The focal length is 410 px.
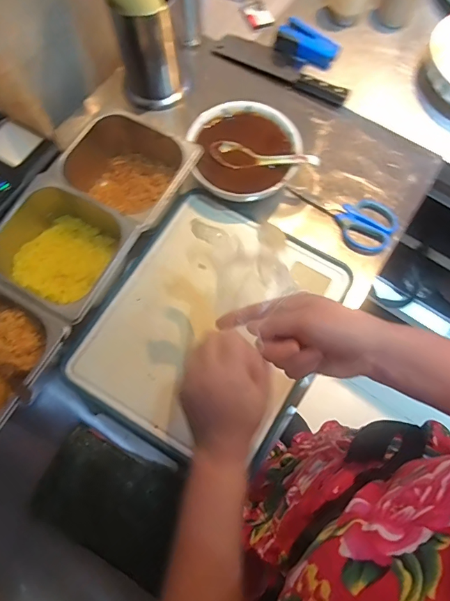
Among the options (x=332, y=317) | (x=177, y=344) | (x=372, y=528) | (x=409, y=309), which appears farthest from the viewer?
(x=409, y=309)

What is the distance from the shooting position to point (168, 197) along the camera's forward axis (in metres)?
0.58

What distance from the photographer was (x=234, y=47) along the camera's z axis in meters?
0.80

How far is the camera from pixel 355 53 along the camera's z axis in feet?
2.65

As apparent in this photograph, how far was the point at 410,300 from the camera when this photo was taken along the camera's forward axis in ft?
4.10

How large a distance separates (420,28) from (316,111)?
0.980ft

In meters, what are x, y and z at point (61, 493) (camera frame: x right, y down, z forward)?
(-0.203, 0.239, 0.515)

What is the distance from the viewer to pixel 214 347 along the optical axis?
1.225 ft

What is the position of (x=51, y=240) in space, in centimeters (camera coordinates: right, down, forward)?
(-25.6, -8.8, 61.1)

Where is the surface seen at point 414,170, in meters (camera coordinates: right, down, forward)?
(0.326, -0.223, 0.712)

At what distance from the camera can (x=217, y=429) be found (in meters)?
0.37

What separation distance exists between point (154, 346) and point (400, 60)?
0.72 m

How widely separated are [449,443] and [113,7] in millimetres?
739

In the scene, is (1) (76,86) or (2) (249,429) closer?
(2) (249,429)

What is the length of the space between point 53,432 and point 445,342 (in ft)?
1.75

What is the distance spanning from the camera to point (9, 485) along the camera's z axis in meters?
0.80

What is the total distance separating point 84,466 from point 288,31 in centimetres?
81.5

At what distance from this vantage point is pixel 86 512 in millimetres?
507

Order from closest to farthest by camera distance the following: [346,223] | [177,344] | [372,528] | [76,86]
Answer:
[372,528] → [177,344] → [346,223] → [76,86]

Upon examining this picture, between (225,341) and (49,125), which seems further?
(49,125)

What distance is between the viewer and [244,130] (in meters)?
0.67

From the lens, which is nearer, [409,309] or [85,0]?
[85,0]

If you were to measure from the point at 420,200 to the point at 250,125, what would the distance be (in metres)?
0.31
